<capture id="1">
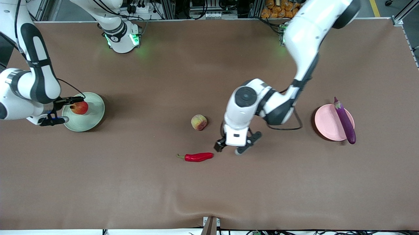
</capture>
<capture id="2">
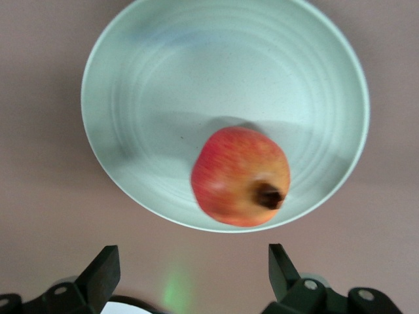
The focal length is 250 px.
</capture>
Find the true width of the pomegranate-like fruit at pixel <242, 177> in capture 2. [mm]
72 millimeters
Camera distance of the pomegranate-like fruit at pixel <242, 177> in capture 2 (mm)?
175 millimeters
